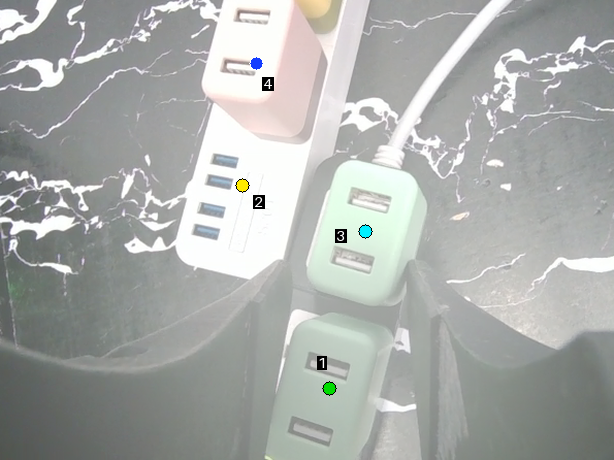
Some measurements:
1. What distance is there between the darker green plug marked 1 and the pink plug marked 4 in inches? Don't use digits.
Four inches
